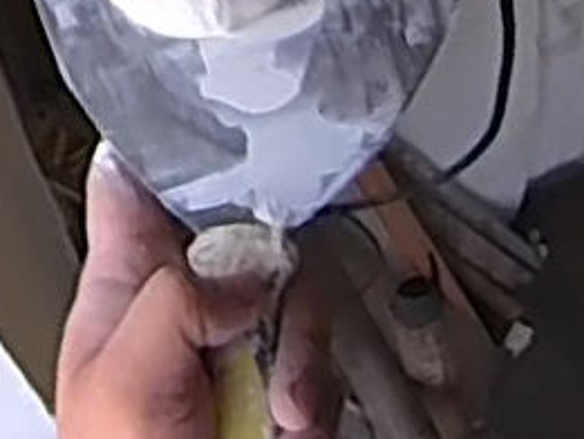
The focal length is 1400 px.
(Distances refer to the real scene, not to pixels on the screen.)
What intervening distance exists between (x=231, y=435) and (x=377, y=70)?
12.8cm

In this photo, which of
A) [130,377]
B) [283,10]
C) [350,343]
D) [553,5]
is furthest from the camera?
[553,5]

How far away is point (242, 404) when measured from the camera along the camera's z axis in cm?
44.0

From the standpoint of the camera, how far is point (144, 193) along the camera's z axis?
46.0 cm

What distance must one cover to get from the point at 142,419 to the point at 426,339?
0.810 meters

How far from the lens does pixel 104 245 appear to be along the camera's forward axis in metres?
0.452

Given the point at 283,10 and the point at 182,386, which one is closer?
the point at 182,386

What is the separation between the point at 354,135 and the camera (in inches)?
18.05

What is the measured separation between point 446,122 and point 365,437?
58.15 inches

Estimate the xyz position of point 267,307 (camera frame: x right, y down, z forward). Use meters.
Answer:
(-0.008, 0.028, 0.449)

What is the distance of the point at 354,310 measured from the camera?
4.119 ft

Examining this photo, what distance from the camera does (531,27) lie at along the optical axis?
2.807 m

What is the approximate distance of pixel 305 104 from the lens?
46.1cm

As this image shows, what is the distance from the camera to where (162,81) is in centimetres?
46.5

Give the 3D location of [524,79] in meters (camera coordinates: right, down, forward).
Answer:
(0.491, -0.295, 2.940)

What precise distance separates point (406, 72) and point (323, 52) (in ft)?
0.092

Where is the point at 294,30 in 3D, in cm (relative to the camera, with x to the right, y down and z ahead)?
(0.1, -6.2, 46.4)

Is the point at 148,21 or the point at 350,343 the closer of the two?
the point at 148,21

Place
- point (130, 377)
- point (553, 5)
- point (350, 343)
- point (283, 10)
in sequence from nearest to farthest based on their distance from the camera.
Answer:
point (130, 377)
point (283, 10)
point (350, 343)
point (553, 5)

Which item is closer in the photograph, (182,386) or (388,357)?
(182,386)

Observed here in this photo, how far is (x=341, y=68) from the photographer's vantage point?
1.516 feet

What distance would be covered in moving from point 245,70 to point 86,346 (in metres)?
0.104

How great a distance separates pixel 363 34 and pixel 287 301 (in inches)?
3.60
